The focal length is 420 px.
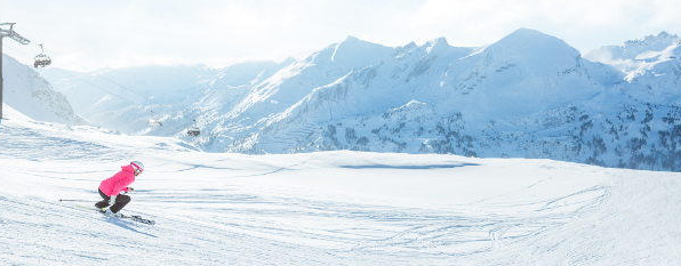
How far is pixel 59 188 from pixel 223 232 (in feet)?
18.3

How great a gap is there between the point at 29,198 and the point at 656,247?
14.8m

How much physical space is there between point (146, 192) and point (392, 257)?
8.33m

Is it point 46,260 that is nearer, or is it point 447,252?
point 46,260

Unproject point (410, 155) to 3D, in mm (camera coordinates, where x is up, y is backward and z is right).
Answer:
(-1426, -25807, 4398)

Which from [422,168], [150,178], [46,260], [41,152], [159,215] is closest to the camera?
[46,260]

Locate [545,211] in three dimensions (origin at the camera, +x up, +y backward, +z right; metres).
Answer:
(-2.89, -14.89, 7.53)

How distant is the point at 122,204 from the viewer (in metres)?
8.90

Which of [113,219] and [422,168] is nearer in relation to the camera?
[113,219]

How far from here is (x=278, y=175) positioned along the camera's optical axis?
69.1 feet

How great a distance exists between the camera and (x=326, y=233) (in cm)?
1127

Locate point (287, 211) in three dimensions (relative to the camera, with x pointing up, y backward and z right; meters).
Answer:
(-2.41, -12.99, -1.58)

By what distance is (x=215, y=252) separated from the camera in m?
7.72

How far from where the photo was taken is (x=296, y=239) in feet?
34.0

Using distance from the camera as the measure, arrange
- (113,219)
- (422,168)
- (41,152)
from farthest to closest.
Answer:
(422,168) > (41,152) > (113,219)

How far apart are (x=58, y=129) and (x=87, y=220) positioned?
20.9 metres

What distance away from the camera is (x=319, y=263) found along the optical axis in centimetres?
841

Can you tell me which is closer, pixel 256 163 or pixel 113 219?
pixel 113 219

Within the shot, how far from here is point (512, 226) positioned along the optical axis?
12989mm

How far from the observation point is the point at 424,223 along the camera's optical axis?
12.9 metres

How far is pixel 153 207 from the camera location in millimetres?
11602

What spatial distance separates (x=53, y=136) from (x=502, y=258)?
893 inches

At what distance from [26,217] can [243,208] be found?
6.19 meters
